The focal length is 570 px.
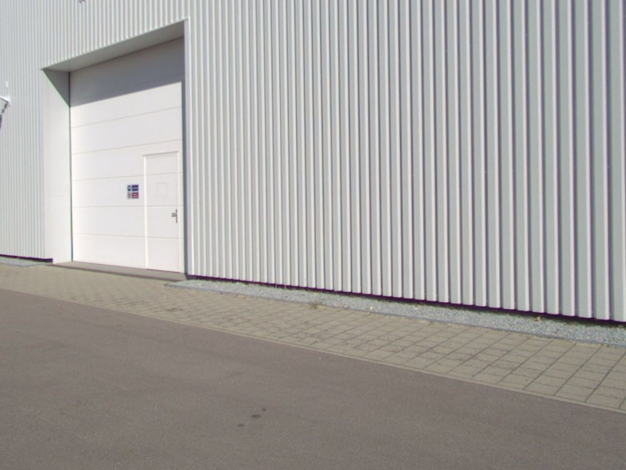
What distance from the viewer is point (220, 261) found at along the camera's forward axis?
9.07m

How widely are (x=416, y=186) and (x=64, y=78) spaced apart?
9574 mm

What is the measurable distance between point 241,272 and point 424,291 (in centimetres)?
307

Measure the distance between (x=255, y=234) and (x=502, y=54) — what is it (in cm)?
416

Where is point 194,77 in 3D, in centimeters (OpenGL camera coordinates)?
(-197, 254, -924)

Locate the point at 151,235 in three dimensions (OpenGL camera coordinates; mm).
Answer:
(-3243, 0, -11199)

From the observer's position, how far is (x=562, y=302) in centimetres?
609

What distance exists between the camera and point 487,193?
6.51 m

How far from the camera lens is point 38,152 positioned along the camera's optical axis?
12.6 m

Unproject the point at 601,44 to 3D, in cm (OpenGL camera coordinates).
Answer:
(278, 180, -570)

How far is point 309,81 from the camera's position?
7.86m

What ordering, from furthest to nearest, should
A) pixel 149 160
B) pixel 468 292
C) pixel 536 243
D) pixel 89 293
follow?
pixel 149 160, pixel 89 293, pixel 468 292, pixel 536 243

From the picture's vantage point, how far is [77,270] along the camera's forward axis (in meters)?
11.8

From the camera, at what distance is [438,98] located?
22.3ft

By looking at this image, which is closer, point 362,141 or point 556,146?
point 556,146

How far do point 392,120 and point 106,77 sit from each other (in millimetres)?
7539

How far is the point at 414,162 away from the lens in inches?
276

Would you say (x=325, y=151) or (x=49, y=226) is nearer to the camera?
(x=325, y=151)

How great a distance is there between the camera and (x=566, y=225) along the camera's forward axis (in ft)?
19.9

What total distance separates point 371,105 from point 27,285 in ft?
22.2

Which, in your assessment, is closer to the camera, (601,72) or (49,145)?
(601,72)

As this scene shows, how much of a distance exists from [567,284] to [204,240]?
5389 millimetres

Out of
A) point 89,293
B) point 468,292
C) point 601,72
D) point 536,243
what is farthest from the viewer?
point 89,293
